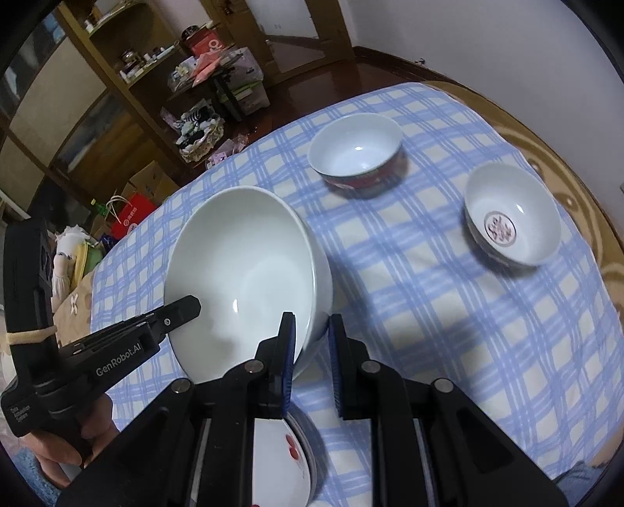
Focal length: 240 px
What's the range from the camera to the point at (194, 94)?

1.091 meters

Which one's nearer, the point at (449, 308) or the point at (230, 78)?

The point at (449, 308)

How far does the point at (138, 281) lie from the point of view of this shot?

0.363 meters

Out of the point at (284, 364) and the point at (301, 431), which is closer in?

The point at (284, 364)

